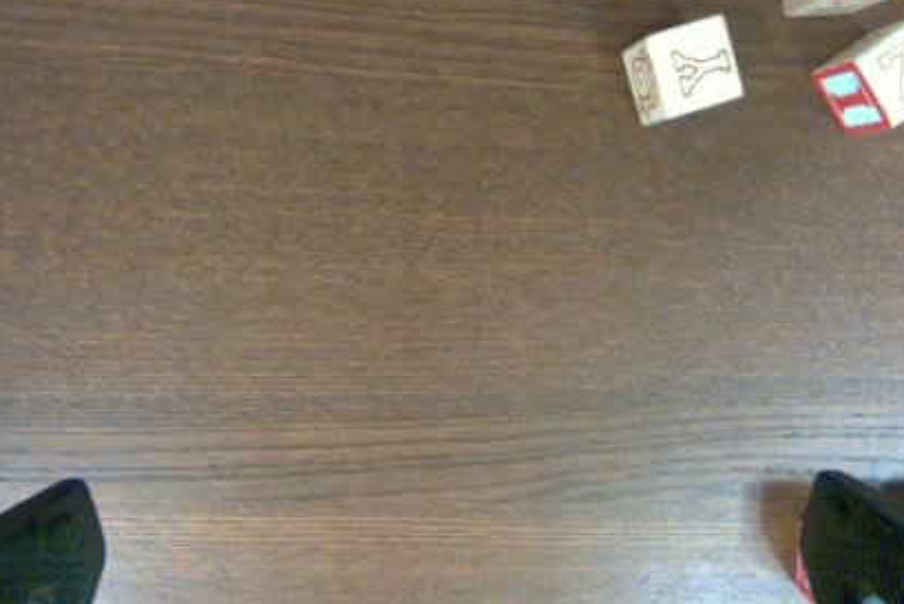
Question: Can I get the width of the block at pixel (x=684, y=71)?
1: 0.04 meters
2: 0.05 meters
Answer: 1

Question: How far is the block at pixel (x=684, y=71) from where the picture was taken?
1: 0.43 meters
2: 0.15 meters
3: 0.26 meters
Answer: 3

